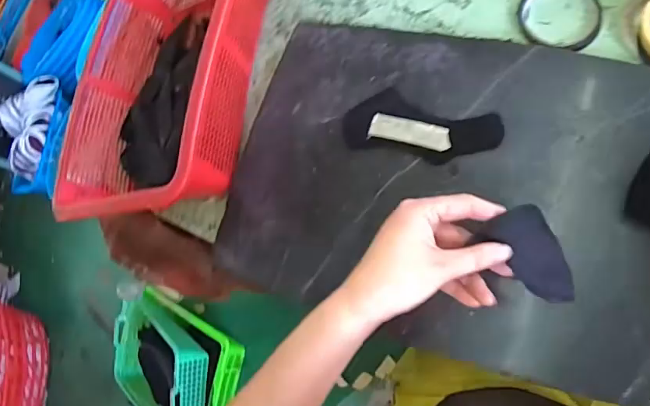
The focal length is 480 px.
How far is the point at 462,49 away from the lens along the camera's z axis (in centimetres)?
43.8

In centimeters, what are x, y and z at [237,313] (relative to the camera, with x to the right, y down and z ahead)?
(-28.2, 32.5, 143.4)

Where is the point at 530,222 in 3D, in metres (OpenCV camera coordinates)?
(0.153, 0.015, 0.335)

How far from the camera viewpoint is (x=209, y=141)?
502mm

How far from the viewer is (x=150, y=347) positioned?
1360mm

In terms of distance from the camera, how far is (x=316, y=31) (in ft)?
1.778

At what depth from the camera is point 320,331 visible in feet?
1.032

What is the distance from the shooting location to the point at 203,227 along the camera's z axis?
0.581m

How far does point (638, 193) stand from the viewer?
0.323m

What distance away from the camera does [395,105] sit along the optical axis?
17.86 inches

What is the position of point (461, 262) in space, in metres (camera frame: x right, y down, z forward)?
(0.094, 0.041, 0.322)

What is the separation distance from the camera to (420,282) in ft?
1.028
